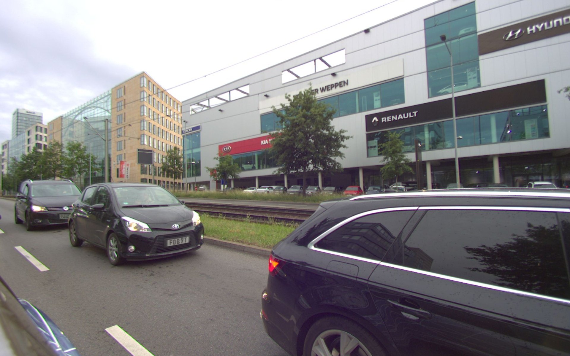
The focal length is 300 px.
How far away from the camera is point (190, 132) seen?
195 feet

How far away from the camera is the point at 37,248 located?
690 cm

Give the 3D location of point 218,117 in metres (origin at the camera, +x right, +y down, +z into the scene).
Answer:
(-11.43, -10.70, 54.36)

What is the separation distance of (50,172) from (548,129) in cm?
9897

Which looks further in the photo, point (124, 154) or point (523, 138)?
point (124, 154)

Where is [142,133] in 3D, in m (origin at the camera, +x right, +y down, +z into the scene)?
(-32.80, -10.18, 70.52)

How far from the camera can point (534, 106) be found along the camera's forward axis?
26.5 metres

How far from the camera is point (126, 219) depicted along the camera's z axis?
5.31 meters

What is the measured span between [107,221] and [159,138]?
7981 cm

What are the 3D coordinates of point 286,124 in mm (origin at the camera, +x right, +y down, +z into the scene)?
(665, -5438, 31449)

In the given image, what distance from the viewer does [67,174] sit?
66044 millimetres

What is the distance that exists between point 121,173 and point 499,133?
72124 millimetres

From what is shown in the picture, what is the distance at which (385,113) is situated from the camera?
34803 millimetres

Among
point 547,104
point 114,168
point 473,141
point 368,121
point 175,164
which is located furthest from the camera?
point 114,168

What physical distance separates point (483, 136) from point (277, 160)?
66.4ft

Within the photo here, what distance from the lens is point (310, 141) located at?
92.2 feet

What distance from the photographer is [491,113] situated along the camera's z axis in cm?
2860

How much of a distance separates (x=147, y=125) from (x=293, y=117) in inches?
2198

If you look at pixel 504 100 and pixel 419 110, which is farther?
pixel 419 110

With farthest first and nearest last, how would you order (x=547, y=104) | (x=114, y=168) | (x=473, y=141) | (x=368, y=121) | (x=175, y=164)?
(x=114, y=168), (x=175, y=164), (x=368, y=121), (x=473, y=141), (x=547, y=104)

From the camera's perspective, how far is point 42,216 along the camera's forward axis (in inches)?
361

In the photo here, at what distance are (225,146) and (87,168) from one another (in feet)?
127

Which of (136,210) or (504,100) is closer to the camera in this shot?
(136,210)
